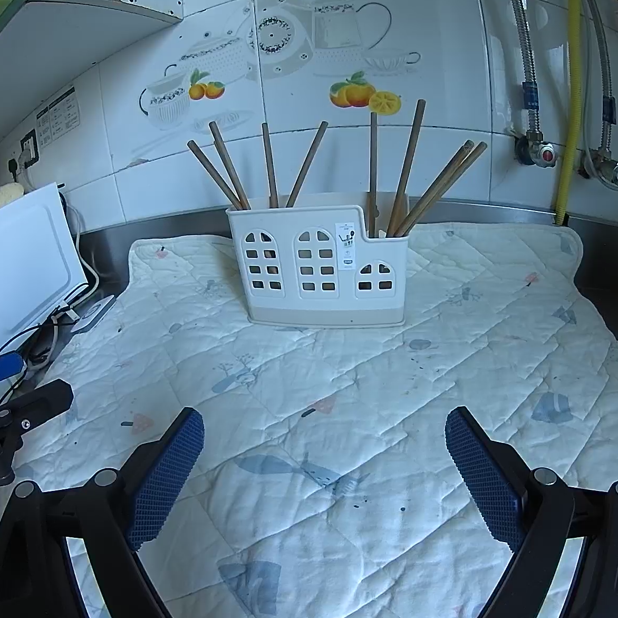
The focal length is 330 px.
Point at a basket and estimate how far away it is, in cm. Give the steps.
Location: (310, 264)
Edge pixels: (238, 262), (406, 257)
Apparent size = sqrt((406 - 238)^2 + (262 - 257)^2) = 168 px
True size: about 18.6 cm
Depth = focal length * true size / apparent size = 330 * 18.6 / 168 = 36.5 cm
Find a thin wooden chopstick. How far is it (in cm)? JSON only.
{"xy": [192, 145], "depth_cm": 26.0}
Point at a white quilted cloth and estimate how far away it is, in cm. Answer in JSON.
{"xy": [324, 521], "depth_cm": 19.1}
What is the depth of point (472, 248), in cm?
42.8
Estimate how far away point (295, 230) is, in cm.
32.0
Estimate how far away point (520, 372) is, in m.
0.281
